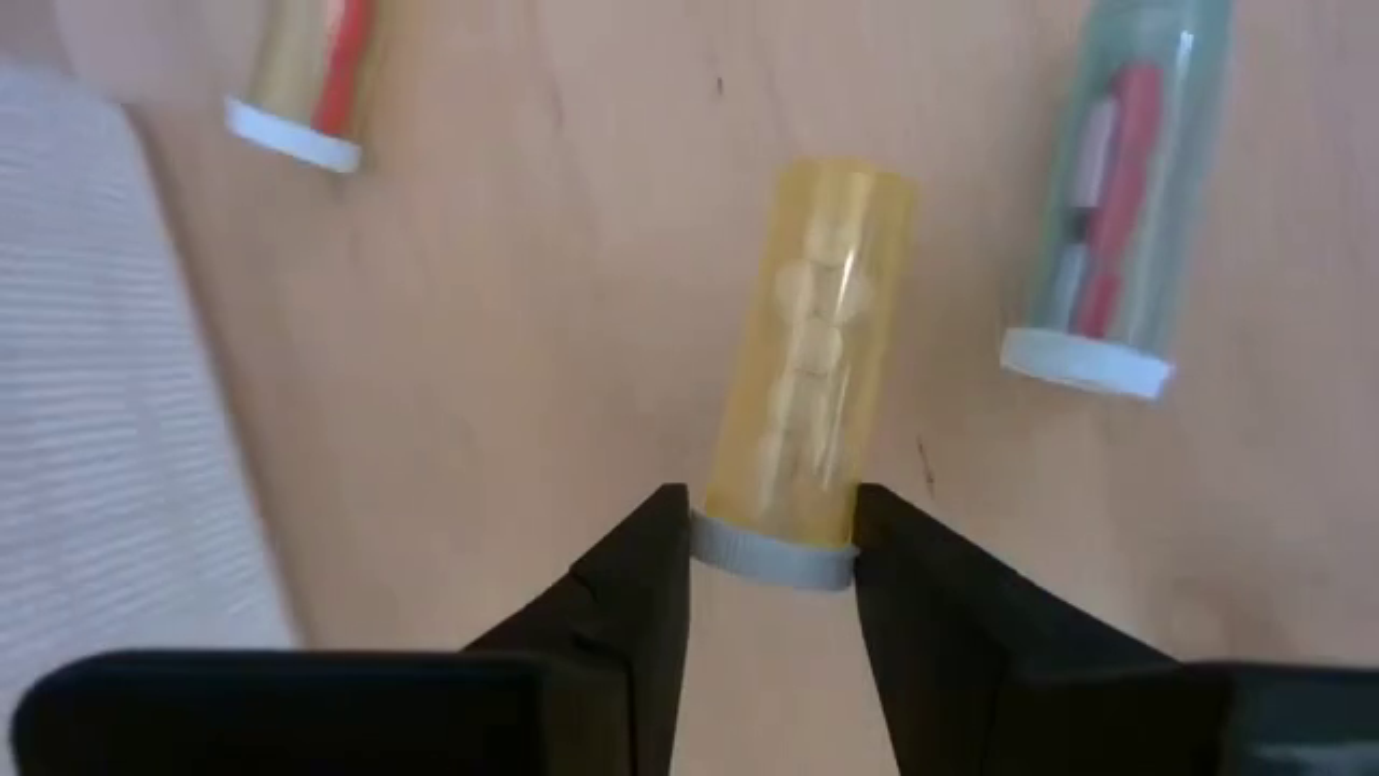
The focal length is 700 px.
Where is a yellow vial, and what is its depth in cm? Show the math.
Position in the image: (809, 421)
Edges: (766, 583), (837, 160)
Size in the image = sqrt((837 - 766)^2 + (583 - 160)^2) = 429 px
True size ≈ 6.3 cm
Depth = focal length * true size / size in the image = 700 * 6.3 / 429 = 10.3 cm
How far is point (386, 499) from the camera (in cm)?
18.3
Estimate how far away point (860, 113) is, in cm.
14.4
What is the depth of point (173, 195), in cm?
18.9
